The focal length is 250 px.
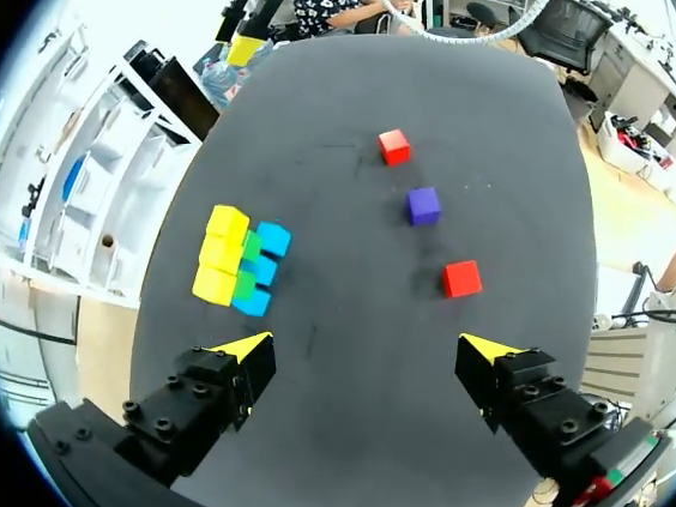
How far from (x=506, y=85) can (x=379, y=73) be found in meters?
0.231

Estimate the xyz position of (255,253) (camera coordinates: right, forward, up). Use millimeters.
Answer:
(-91, 269, 0)

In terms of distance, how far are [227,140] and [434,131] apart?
358mm

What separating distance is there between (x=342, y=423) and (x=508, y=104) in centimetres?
50.3

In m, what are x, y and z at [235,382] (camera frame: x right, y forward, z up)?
(-0.036, 0.073, -0.044)

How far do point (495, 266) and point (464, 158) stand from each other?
144mm

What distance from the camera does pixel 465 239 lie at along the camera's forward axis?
252 millimetres

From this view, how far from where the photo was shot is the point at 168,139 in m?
1.441

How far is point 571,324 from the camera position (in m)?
0.187

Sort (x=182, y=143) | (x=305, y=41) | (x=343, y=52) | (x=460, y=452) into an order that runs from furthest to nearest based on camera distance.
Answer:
1. (x=182, y=143)
2. (x=305, y=41)
3. (x=343, y=52)
4. (x=460, y=452)

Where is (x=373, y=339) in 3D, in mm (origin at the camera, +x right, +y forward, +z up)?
(35, 249, -90)

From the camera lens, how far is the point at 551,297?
0.670 ft

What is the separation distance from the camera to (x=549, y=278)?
0.691 ft

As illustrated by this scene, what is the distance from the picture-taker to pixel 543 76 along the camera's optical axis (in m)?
0.277

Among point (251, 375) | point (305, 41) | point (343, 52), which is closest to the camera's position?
point (251, 375)

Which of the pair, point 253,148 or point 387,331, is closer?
point 387,331

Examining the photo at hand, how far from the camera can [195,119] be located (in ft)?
4.585

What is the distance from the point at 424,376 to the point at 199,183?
0.446m

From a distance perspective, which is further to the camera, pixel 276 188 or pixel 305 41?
pixel 305 41

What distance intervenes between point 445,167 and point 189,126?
1788mm

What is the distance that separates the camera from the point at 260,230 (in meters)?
0.282

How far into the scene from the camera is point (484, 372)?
79mm

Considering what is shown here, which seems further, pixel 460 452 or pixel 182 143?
pixel 182 143
